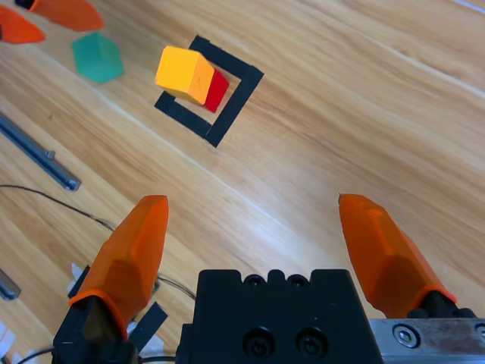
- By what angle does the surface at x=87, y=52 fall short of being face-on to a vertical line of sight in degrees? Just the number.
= 0
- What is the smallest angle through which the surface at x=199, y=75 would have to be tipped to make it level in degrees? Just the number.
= 85
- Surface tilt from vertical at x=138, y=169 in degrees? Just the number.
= 90
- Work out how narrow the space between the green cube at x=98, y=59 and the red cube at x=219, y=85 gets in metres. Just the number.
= 0.14
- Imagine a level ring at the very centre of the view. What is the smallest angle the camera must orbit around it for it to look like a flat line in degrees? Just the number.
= 75
